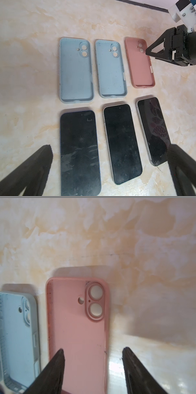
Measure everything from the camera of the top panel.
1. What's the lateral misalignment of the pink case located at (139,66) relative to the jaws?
0.095 metres to the right
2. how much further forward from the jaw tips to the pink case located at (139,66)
0.284 metres
